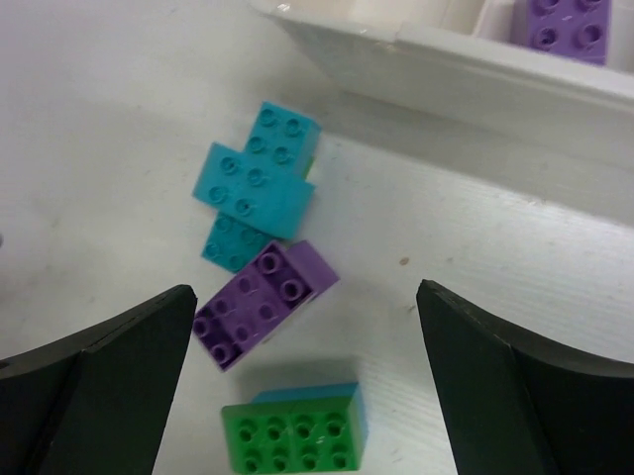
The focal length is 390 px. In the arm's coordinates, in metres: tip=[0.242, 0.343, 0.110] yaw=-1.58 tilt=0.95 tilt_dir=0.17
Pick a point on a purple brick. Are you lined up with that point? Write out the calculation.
Purple brick: at (571, 29)
Going straight down, the gripper lands at: (347, 280)
Offset right in the image ≈ 0.106 m
Offset up in the image ≈ 0.107 m
Image right, in the arm's axes = (cos(yaw), sin(yaw)) = (cos(-1.58), sin(-1.58)) = (-0.009, -1.000)
Image up, in the arm's axes = (-sin(yaw), cos(yaw)) = (1.000, -0.009)
Move = offset right · image right + offset up · image up = 0.106 · (-0.009, -1.000) + 0.107 · (1.000, -0.009) = (0.106, -0.107) m
Target = tip + move = (0.242, 0.343) + (0.106, -0.107) = (0.348, 0.236) m
Distance to move = √(0.106² + (-0.107)²) = 0.151 m
Lined up (within 0.02 m)? 0.151 ≥ 0.02, so no
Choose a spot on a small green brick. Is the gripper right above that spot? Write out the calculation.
Small green brick: at (259, 429)
Going straight down, the gripper lands at: (347, 280)
Offset right in the image ≈ -0.042 m
Offset up in the image ≈ -0.077 m
Image right, in the arm's axes = (cos(yaw), sin(yaw)) = (cos(-1.58), sin(-1.58)) = (-0.009, -1.000)
Image up, in the arm's axes = (-sin(yaw), cos(yaw)) = (1.000, -0.009)
Move = offset right · image right + offset up · image up = -0.042 · (-0.009, -1.000) + (-0.077) · (1.000, -0.009) = (-0.077, 0.043) m
Target = tip + move = (0.242, 0.343) + (-0.077, 0.043) = (0.165, 0.386) m
Distance to move = √((-0.077)² + 0.043²) = 0.088 m
Lined up (within 0.02 m)? 0.088 ≥ 0.02, so no
